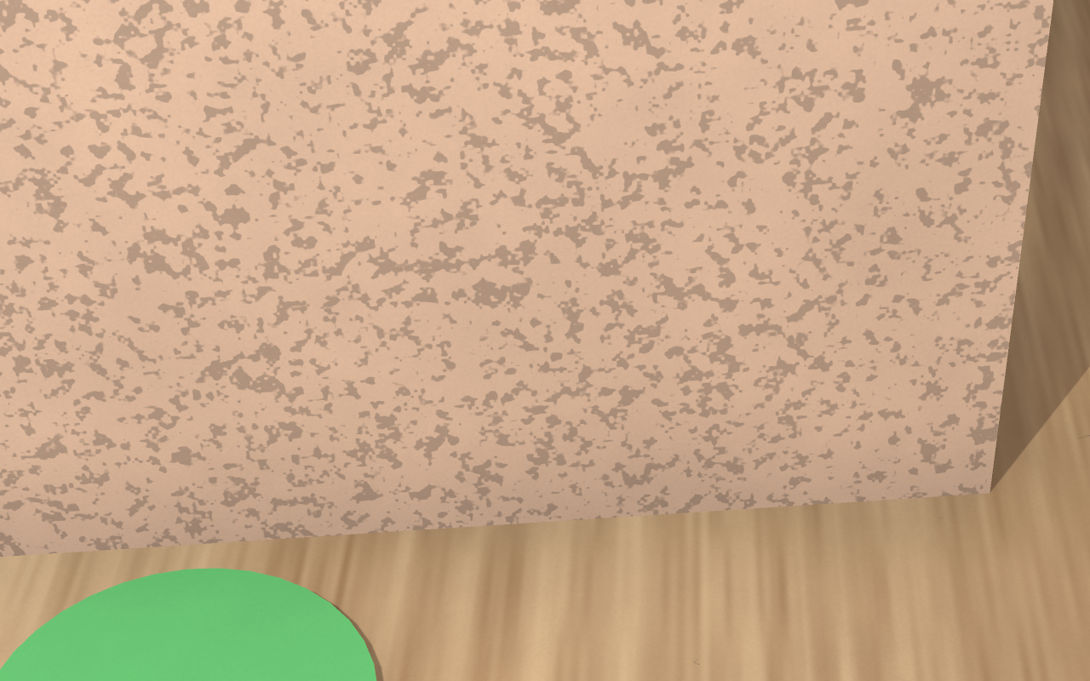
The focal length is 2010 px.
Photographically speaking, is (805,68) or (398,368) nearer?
(805,68)

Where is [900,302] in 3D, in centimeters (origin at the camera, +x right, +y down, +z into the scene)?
(8.5, -0.9, 47.8)

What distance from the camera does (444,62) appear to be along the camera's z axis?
43.2 cm

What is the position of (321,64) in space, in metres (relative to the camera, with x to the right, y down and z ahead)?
(-0.048, -0.059, 0.430)

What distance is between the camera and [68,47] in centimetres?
42.5

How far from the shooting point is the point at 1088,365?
21.91 inches

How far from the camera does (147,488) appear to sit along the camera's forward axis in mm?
500

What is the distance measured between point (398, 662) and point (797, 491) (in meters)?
0.112

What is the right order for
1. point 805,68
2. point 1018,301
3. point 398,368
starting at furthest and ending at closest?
point 1018,301 > point 398,368 > point 805,68

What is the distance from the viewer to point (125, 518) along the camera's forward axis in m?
0.506

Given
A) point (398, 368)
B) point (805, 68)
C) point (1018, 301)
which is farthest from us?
point (1018, 301)

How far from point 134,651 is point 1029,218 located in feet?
0.993

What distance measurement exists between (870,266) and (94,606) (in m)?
0.205

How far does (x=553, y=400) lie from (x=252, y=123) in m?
0.104

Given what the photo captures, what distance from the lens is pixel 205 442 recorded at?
49.2 centimetres

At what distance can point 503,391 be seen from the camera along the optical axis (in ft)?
1.600

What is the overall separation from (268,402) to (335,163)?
0.070 m

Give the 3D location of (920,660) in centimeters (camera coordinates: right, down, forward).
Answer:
(8.8, 7.5, 47.2)

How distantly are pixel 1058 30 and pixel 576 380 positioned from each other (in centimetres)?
30.3

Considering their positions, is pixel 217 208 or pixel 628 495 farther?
pixel 628 495

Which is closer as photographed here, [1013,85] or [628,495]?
[1013,85]

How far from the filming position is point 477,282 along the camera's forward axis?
1.533 feet

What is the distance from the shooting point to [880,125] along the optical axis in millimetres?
447
